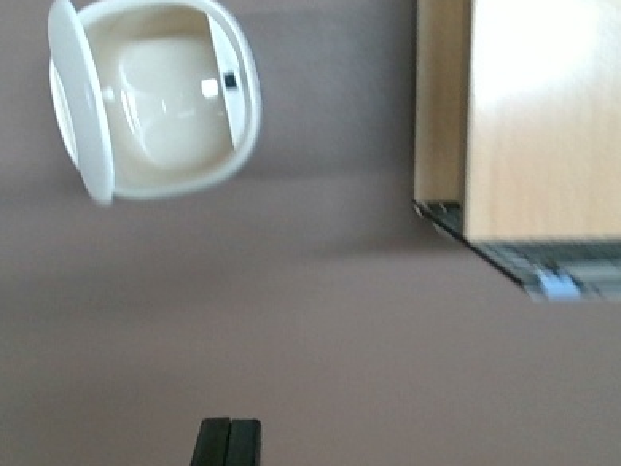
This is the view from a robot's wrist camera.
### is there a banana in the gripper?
No, there's no banana in the gripper.

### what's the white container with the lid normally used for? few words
holding things inside it

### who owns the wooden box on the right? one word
Unknown

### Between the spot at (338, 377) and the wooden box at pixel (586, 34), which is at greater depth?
spot at (338, 377)

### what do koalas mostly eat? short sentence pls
Koalas mostly eat eucalyptus leaves.

